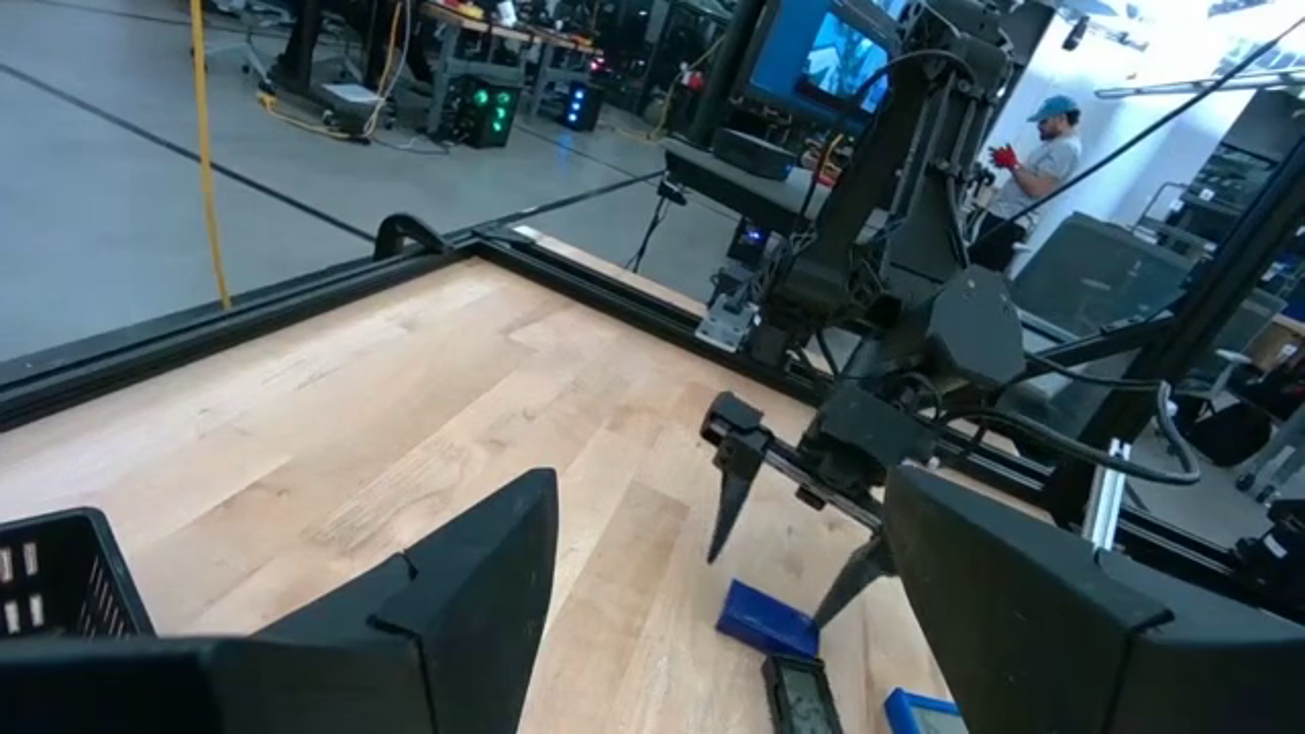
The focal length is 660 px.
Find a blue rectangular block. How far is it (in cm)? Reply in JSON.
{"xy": [763, 622], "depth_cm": 39.8}
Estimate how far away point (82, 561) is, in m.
0.25
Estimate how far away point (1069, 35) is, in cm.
437.0
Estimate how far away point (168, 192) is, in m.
2.48
